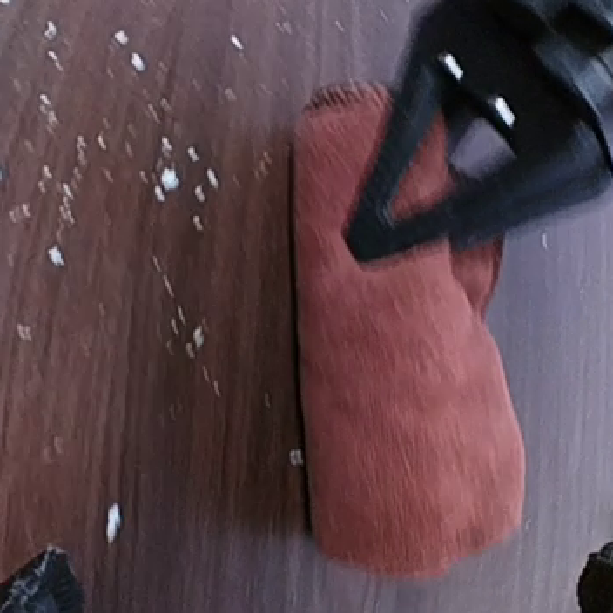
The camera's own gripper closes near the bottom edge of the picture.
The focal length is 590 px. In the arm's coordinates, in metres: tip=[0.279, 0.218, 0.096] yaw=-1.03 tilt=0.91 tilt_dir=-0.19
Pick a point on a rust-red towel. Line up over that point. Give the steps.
Rust-red towel: at (410, 422)
Where the gripper would land: (141, 516)
Error right in the image ≈ 0.055 m
Error up in the image ≈ 0.028 m
Image right, in the arm's axes = (cos(yaw), sin(yaw)) = (cos(-1.03), sin(-1.03)) = (0.515, -0.857)
Image up, in the arm's axes = (-sin(yaw), cos(yaw)) = (0.857, 0.515)
Move = error right × image right + error up × image up = 0.055 × (0.515, -0.857) + 0.028 × (0.857, 0.515) = (0.052, -0.033) m
Goal = tip + move = (0.279, 0.218) + (0.052, -0.033) = (0.331, 0.185) m
Length of the move = √(0.052² + (-0.033)²) = 0.062 m
Lined up already (within 0.02 m)? 0.062 ≥ 0.02, so no
